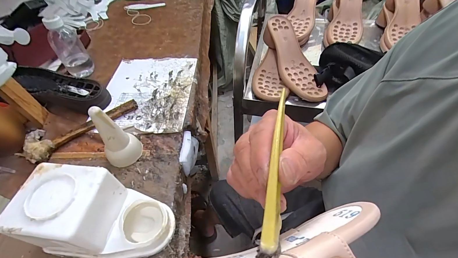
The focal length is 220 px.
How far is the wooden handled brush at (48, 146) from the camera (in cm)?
50.7
